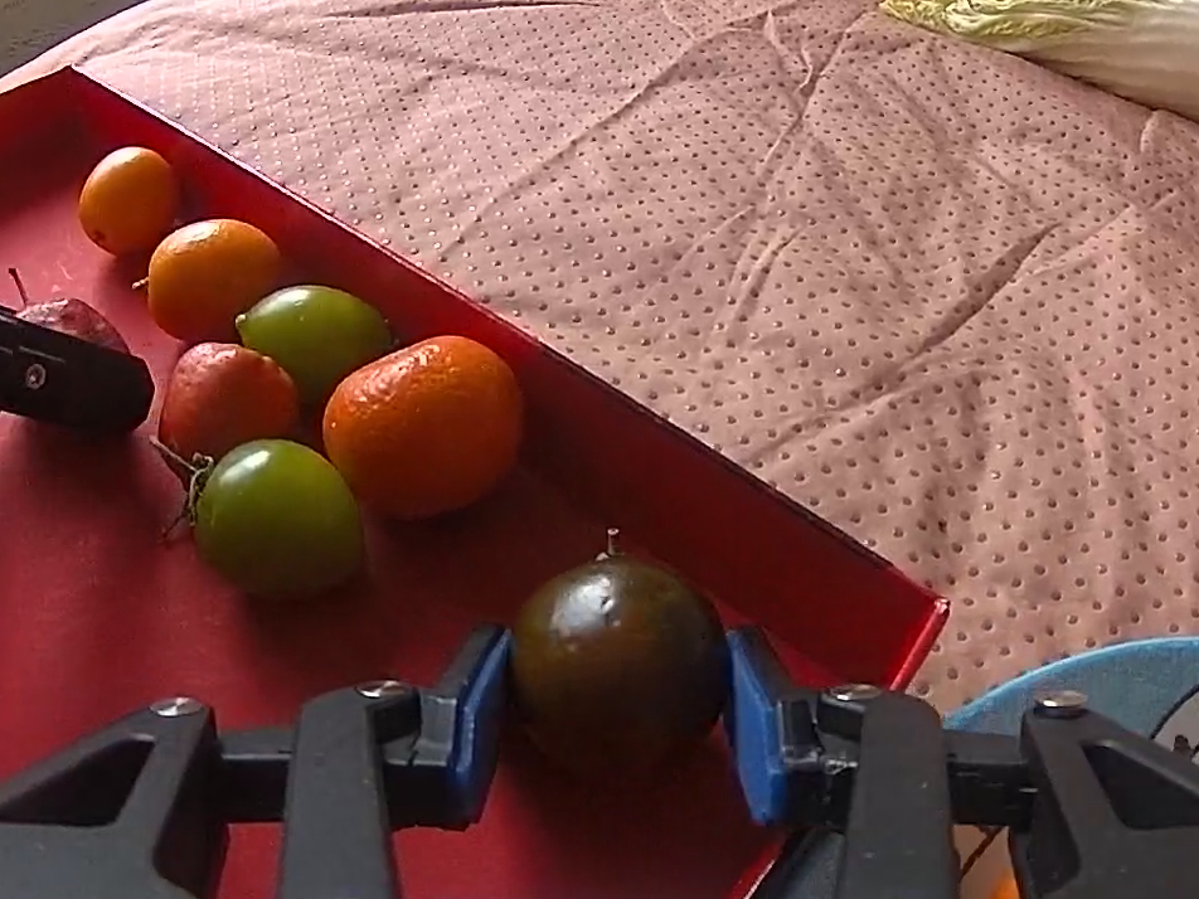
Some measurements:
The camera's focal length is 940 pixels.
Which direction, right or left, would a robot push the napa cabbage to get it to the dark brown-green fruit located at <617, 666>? left
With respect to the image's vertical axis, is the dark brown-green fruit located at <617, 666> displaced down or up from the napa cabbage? down
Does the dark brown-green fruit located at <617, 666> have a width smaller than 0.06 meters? yes
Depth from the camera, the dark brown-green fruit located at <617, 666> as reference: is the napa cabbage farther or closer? farther
